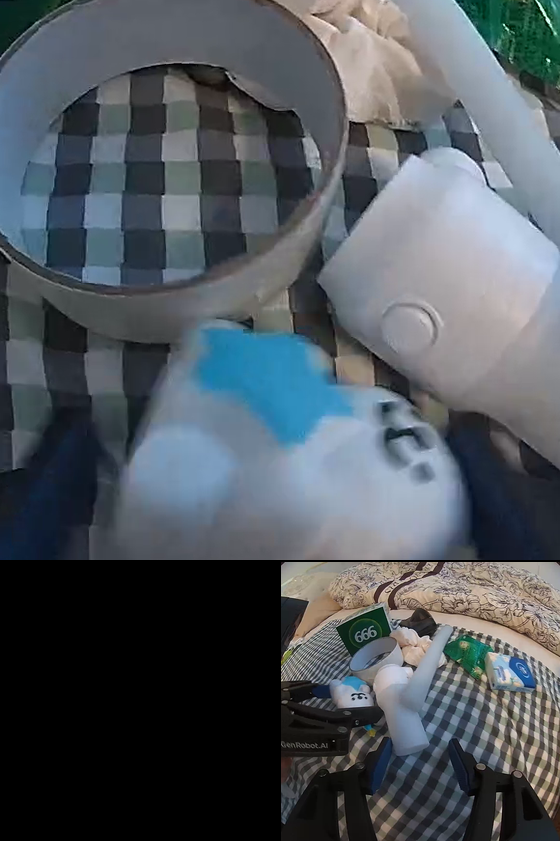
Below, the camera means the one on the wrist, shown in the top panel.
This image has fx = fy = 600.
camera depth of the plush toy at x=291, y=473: 0.078 metres.
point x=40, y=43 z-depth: 0.122 metres.
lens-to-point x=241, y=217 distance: 0.143 metres.
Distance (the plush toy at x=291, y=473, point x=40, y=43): 0.108 metres.
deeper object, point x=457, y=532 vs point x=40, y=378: Point x=40, y=378.
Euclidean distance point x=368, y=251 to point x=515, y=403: 0.042 metres.
